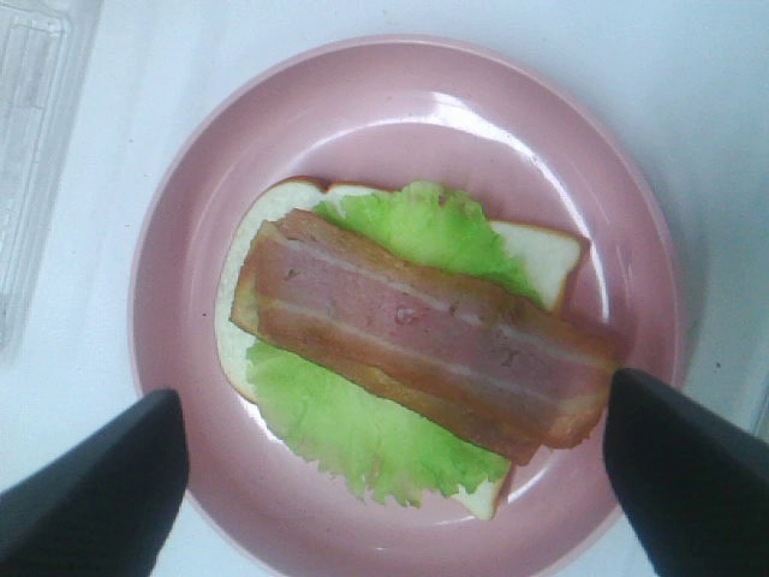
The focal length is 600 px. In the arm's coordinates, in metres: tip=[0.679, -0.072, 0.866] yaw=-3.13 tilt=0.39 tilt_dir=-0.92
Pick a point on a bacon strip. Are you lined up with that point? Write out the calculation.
Bacon strip: at (471, 355)
Going straight down, the gripper lands at: (443, 340)
Gap right in the image: about 0.010 m
Gap up in the image: about -0.005 m
Image right, in the arm's axes = (cos(yaw), sin(yaw)) = (cos(-3.13), sin(-3.13)) = (-1.000, -0.012)
Image up, in the arm's axes = (-sin(yaw), cos(yaw)) = (0.012, -1.000)
Move = gap right * image right + gap up * image up = 0.010 * (-1.000, -0.012) + (-0.005) * (0.012, -1.000) = (-0.010, 0.005) m
New position = tip + move = (0.679, -0.072) + (-0.010, 0.005) = (0.669, -0.067) m
Distance to move = sqrt((-0.010)^2 + 0.005^2) = 0.011 m
Lined up (within 0.02 m)? 0.011 < 0.02, so yes
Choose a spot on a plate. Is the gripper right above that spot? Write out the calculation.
Plate: at (382, 111)
Going straight down, the gripper lands at: (443, 340)
Gap right in the image: about -0.029 m
Gap up in the image: about 0.087 m
Image right, in the arm's axes = (cos(yaw), sin(yaw)) = (cos(-3.13), sin(-3.13)) = (-1.000, -0.012)
Image up, in the arm's axes = (-sin(yaw), cos(yaw)) = (0.012, -1.000)
Move = gap right * image right + gap up * image up = -0.029 * (-1.000, -0.012) + 0.087 * (0.012, -1.000) = (0.030, -0.087) m
New position = tip + move = (0.679, -0.072) + (0.030, -0.087) = (0.709, -0.159) m
Distance to move = sqrt(0.030^2 + (-0.087)^2) = 0.092 m
Lined up (within 0.02 m)? 0.092 >= 0.02, so no
